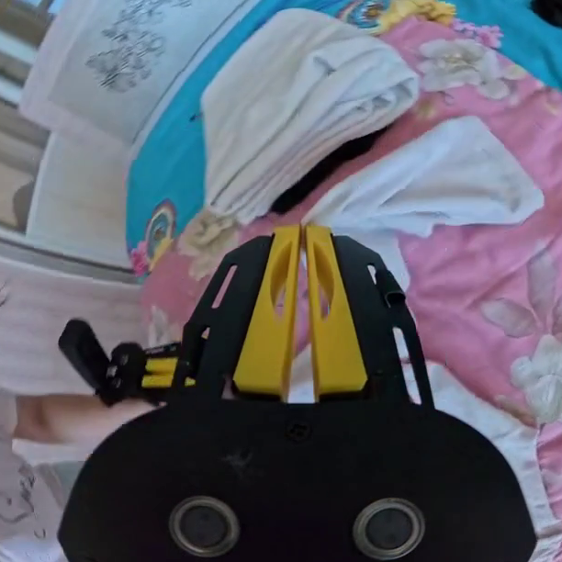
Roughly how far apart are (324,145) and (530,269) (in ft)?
0.791

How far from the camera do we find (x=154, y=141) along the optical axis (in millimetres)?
683

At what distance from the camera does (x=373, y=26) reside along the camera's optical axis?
268 mm

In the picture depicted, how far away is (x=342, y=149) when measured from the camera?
0.901 ft

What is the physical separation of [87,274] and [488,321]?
6.170 feet

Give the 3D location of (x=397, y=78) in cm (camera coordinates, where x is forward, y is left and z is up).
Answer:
(17.9, -11.2, 19.0)

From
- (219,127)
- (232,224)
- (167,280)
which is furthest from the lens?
(167,280)

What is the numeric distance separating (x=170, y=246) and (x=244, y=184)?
321 mm

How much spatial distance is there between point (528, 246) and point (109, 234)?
1.675m

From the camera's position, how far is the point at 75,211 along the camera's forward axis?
101.7 cm

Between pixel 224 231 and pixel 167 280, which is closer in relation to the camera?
pixel 224 231

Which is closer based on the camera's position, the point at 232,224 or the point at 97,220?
the point at 232,224

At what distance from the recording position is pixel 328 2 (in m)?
0.343

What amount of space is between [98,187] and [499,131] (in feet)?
4.556

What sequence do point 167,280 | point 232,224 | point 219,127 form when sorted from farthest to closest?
point 167,280
point 232,224
point 219,127

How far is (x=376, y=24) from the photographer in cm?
26.4

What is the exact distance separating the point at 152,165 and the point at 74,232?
2.835 feet

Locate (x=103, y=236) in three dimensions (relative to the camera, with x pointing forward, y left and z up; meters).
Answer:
(1.278, 1.027, 0.206)

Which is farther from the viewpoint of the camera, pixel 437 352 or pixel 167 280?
pixel 167 280

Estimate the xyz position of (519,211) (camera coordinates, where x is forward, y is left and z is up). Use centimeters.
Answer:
(15.3, -20.1, 4.7)

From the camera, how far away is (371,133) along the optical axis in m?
0.260

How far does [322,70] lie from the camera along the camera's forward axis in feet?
0.592

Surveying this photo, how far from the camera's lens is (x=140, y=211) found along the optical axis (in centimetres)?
67.2
